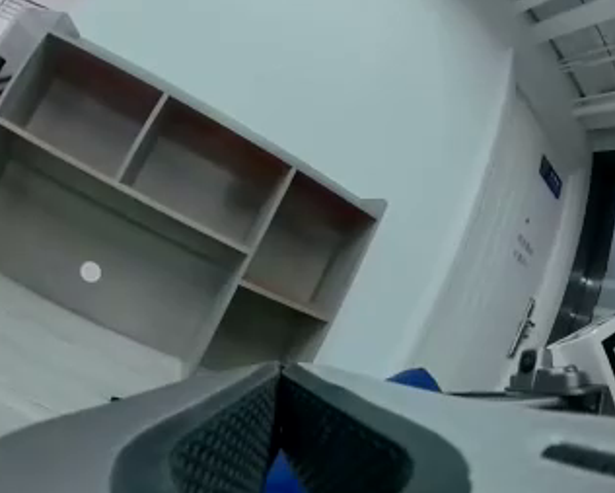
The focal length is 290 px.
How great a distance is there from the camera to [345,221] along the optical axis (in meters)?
0.827

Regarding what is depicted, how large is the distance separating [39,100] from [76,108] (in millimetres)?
98

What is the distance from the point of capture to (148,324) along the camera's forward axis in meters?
0.661

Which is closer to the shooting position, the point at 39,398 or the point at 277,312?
the point at 39,398

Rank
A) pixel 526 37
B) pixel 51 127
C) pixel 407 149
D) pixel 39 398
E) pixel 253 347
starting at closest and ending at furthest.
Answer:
1. pixel 39 398
2. pixel 51 127
3. pixel 253 347
4. pixel 407 149
5. pixel 526 37

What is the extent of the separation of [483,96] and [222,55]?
103.1 cm

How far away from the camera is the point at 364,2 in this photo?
30.56 inches

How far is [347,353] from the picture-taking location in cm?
92.0

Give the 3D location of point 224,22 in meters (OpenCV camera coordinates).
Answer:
(-0.208, -0.587, 0.626)

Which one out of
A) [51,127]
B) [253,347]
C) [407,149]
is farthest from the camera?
[407,149]

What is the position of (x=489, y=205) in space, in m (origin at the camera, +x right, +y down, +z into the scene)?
(0.776, -0.165, 1.149)

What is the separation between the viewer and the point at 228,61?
0.649 metres

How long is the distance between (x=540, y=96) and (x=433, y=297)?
1254mm

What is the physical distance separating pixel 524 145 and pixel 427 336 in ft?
3.402

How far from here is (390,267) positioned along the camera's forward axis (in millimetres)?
937

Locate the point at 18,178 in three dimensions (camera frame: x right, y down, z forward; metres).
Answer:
(-0.671, -0.151, 0.489)

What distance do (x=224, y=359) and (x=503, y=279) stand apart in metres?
1.269

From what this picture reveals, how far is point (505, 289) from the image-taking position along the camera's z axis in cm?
129.3

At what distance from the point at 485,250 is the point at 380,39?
3.053 feet

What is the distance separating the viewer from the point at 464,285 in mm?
1138

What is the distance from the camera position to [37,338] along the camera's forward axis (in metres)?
0.420

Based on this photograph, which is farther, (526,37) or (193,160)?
(526,37)

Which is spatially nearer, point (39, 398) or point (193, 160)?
point (39, 398)
